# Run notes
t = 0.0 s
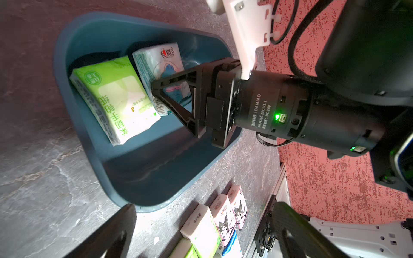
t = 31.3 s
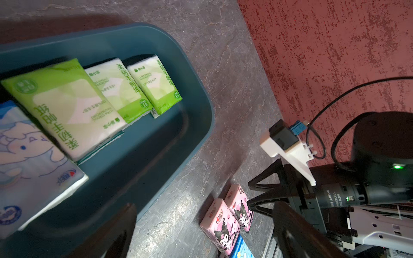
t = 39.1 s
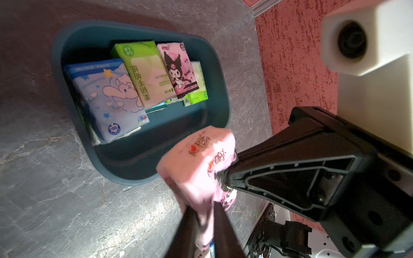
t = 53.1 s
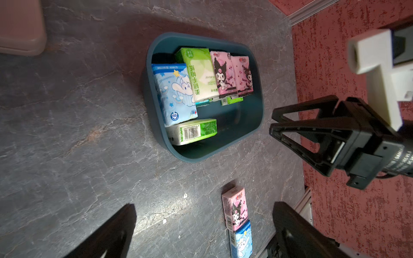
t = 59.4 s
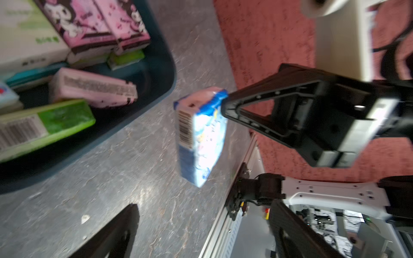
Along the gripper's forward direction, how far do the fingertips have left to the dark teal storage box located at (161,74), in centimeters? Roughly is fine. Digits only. 20
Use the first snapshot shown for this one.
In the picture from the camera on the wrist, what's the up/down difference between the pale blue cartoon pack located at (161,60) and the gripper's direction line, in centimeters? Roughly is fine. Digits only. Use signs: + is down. -8
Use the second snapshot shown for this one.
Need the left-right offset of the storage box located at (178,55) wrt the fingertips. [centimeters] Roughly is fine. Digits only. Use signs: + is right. -4
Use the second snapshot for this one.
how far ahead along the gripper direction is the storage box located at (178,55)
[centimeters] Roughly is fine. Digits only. 18
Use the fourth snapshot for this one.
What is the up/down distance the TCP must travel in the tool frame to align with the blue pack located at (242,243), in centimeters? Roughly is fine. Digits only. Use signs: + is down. +27
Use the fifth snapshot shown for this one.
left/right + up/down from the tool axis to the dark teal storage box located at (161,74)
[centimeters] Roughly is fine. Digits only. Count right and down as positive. [-8, -5]
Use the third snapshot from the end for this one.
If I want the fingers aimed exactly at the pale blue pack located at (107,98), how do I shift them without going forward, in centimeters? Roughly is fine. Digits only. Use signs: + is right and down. [-10, -5]
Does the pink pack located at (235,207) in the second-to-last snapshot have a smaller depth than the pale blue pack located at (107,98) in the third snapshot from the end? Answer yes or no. No.
